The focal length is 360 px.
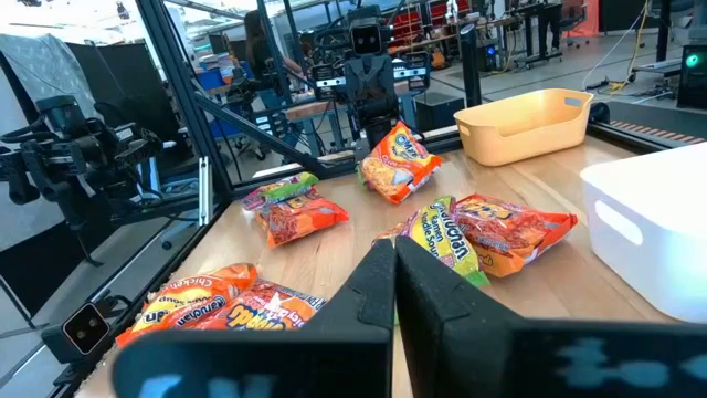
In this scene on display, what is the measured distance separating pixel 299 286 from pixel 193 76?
511 mm

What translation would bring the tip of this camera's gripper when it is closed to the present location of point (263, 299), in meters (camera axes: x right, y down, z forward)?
(-0.097, 0.077, 0.236)

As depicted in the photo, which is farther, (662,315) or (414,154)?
(414,154)

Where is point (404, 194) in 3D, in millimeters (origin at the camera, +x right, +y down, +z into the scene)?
(80, -8, 557)

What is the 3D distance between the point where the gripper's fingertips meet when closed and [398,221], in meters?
0.401

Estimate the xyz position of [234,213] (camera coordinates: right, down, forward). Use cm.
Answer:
(-22.8, 2.8, 69.2)

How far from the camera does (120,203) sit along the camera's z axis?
29.84 inches

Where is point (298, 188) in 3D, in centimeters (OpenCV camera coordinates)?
(-9.0, -1.8, 59.9)

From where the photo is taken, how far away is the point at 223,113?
713 millimetres

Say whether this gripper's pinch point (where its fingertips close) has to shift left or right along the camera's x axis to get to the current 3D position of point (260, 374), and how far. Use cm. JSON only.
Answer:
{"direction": "left", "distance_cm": 2.0}

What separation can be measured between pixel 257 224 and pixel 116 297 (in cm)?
23.0

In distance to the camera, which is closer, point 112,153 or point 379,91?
point 379,91

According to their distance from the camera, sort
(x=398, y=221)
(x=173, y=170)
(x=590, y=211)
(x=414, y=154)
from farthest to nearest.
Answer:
(x=173, y=170) → (x=414, y=154) → (x=398, y=221) → (x=590, y=211)

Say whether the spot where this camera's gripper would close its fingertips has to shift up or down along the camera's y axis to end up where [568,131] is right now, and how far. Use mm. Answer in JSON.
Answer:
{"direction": "up", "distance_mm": 129}

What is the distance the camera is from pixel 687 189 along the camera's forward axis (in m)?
0.352

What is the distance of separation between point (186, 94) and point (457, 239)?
0.598 meters

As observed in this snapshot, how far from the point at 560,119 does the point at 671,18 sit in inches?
179.22

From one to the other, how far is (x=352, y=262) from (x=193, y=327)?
0.610 ft

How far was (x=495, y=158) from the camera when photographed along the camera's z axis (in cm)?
58.6

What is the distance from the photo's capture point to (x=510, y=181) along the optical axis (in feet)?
1.748

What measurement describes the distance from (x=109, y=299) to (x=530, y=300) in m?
0.477

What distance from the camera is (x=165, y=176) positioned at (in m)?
2.498

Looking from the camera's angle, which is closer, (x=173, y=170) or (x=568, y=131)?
(x=568, y=131)

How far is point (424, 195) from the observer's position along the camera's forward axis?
0.565 meters

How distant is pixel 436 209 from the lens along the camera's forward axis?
0.370m

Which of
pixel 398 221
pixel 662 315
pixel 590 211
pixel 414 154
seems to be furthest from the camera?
pixel 414 154

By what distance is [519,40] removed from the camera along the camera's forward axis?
4.570 metres
